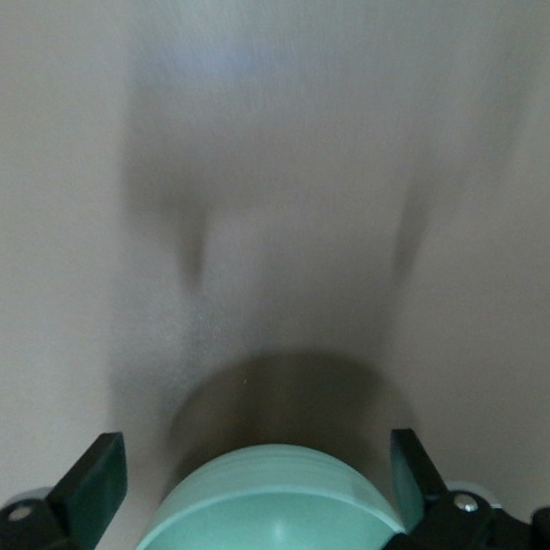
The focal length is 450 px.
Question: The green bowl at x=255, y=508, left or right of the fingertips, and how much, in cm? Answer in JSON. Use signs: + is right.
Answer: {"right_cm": -0.6}

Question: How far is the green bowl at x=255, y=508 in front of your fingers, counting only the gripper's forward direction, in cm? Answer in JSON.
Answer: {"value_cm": 5.5}

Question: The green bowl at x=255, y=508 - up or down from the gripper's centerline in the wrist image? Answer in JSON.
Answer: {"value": "down"}

